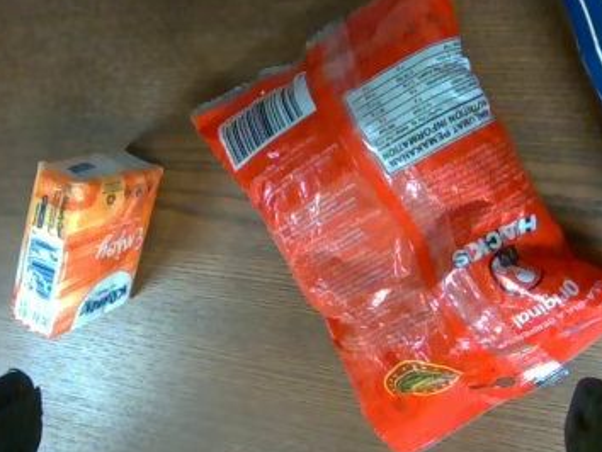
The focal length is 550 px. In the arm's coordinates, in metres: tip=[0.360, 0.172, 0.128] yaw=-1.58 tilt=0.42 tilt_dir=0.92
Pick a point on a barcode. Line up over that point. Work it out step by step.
Barcode: at (284, 107)
Spot straight below the gripper: (403, 256)
Gap right in the picture ≈ -0.044 m
Gap up in the picture ≈ 0.050 m
Picture right, in the arm's axes = (cos(yaw), sin(yaw)) = (cos(-1.58), sin(-1.58)) = (-0.009, -1.000)
Picture up, in the arm's axes = (-sin(yaw), cos(yaw)) = (1.000, -0.009)
Move = gap right × picture right + gap up × picture up = -0.044 × (-0.009, -1.000) + 0.050 × (1.000, -0.009) = (0.050, 0.044) m
Target = tip + move = (0.360, 0.172) + (0.050, 0.044) = (0.410, 0.216) m
Distance to move = √(0.050² + 0.044²) = 0.067 m
Lined up before the move (within 0.02 m)? 0.067 ≥ 0.02, so no
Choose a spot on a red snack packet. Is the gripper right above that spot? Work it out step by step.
Red snack packet: at (361, 143)
Spot straight below the gripper: (403, 256)
Gap right in the picture ≈ -0.015 m
Gap up in the picture ≈ 0.038 m
Picture right, in the arm's axes = (cos(yaw), sin(yaw)) = (cos(-1.58), sin(-1.58)) = (-0.009, -1.000)
Picture up, in the arm's axes = (-sin(yaw), cos(yaw)) = (1.000, -0.009)
Move = gap right × picture right + gap up × picture up = -0.015 × (-0.009, -1.000) + 0.038 × (1.000, -0.009) = (0.038, 0.015) m
Target = tip + move = (0.360, 0.172) + (0.038, 0.015) = (0.398, 0.187) m
Distance to move = √(0.038² + 0.015²) = 0.041 m
Lined up (within 0.02 m)? 0.041 ≥ 0.02, so no
